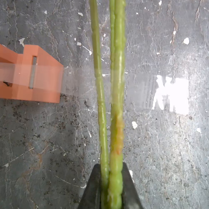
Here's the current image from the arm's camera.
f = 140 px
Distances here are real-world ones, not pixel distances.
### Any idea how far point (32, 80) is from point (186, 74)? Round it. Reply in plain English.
It comes to 16 cm.

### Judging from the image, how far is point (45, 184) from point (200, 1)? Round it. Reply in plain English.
Close to 27 cm.

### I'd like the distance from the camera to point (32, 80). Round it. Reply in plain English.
About 12 cm from the camera.

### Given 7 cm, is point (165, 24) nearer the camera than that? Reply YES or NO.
NO

